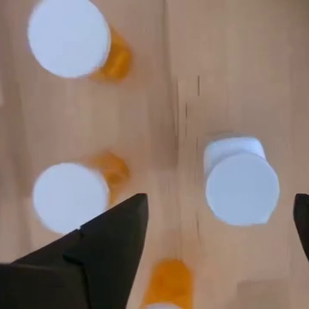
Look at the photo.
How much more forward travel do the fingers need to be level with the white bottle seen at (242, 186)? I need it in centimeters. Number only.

3.2

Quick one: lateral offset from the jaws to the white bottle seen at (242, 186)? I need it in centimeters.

right by 1.3

